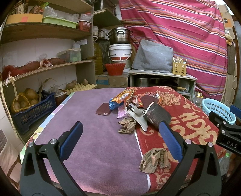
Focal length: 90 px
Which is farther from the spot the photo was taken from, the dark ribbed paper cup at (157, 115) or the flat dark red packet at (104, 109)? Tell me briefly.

My answer is the flat dark red packet.

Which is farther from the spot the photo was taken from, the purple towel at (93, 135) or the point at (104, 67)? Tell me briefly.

My answer is the point at (104, 67).

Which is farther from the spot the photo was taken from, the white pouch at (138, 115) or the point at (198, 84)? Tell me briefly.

My answer is the point at (198, 84).

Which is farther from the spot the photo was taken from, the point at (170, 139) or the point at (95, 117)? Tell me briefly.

My answer is the point at (95, 117).

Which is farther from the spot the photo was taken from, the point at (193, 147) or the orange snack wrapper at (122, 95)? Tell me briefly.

My answer is the orange snack wrapper at (122, 95).

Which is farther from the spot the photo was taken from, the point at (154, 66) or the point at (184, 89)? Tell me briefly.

My answer is the point at (154, 66).

